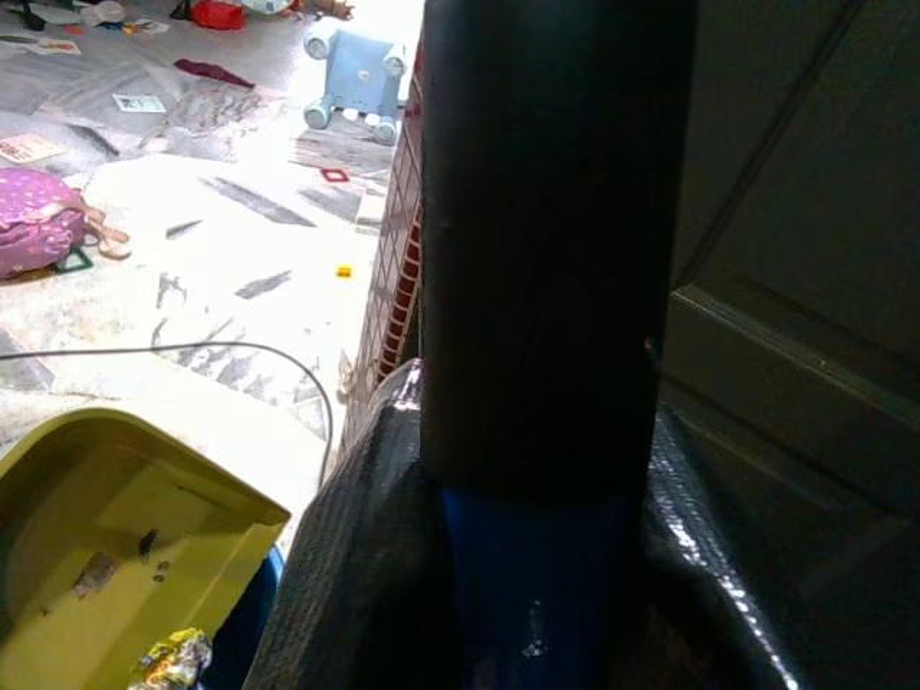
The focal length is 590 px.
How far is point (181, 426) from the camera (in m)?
0.982
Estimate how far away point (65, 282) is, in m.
1.167
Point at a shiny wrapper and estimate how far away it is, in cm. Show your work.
Location: (174, 657)
Edges: (140, 658), (210, 658)
Apparent span = 210 - 140 = 70 px
True span ≈ 6.0 cm
Depth = focal length · true span / apparent span = 590 · 6.0 / 70 = 50.6 cm
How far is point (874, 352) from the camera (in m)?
0.441
